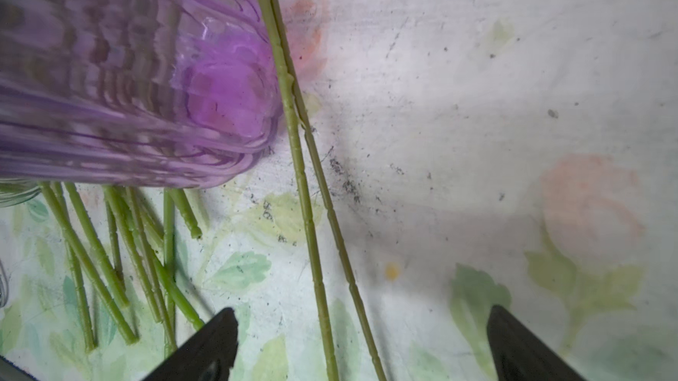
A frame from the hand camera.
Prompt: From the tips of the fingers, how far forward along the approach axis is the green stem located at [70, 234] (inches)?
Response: 4.1 inches

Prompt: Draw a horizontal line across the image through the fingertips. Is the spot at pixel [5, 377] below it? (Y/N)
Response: Y

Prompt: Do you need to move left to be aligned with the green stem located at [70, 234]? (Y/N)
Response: Y

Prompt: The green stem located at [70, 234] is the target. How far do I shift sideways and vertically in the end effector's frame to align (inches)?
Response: 9.6 inches left, 2.0 inches down

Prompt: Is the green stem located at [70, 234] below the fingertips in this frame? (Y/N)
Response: N

